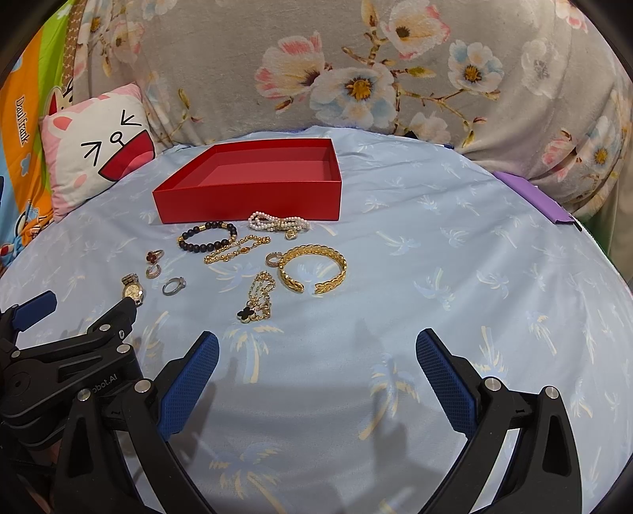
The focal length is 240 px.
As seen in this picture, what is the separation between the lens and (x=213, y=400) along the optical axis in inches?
4.96

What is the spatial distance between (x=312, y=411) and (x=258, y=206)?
22.4cm

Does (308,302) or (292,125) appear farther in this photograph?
(292,125)

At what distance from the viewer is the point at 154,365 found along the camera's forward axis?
0.452 ft

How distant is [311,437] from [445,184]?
467 millimetres

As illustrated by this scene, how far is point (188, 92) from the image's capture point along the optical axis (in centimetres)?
47.9

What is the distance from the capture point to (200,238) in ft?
0.844

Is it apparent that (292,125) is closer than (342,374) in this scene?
No

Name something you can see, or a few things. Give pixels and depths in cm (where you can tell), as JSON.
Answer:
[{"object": "pearl strand", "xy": [279, 223]}, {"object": "dark bead bracelet", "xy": [207, 239]}, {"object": "empty red box", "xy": [249, 200], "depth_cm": 26.8}, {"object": "purple strip", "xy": [534, 198]}, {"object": "floral blanket", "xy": [356, 67], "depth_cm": 44.1}, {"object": "gold watch", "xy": [132, 290], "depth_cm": 17.9}]

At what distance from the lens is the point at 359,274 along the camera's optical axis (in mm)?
216

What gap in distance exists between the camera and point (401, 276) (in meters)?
0.216

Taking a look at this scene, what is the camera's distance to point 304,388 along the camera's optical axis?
0.450 ft

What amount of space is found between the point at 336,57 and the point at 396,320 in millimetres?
593

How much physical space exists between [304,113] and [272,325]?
1.933ft

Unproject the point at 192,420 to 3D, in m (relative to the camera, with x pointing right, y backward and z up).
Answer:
(-0.076, -0.113, -0.094)

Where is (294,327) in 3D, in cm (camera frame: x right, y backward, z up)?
(-1.7, -17.3, -4.4)

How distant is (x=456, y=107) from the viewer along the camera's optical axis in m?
0.471

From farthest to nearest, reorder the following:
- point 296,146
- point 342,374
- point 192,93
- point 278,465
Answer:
point 192,93, point 296,146, point 342,374, point 278,465
